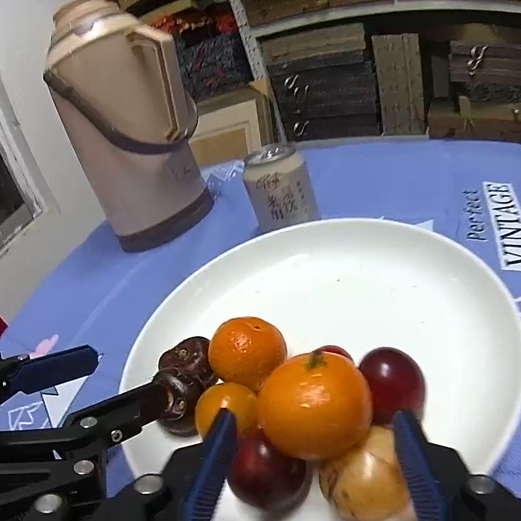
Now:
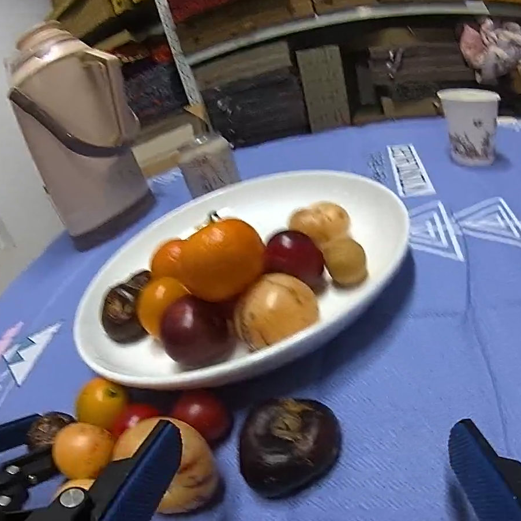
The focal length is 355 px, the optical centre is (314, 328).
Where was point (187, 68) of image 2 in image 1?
[253, 40]
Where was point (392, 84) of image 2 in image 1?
[471, 82]
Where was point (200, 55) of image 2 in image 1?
[267, 28]
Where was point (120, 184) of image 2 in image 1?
[173, 184]
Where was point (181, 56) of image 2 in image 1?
[247, 28]
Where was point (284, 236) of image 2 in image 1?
[382, 360]
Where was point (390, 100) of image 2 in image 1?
[467, 100]
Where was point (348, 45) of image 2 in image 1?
[427, 35]
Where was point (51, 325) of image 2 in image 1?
hidden
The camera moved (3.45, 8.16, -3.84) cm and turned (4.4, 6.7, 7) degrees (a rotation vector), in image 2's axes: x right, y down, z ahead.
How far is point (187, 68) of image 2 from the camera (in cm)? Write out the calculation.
Match in image 1: (253, 40)
Lens distortion: too large to triangulate
Depth ≈ 106.4 cm
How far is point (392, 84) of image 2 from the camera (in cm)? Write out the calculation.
Match in image 1: (471, 82)
Lens distortion: too large to triangulate
Depth ≈ 103.0 cm
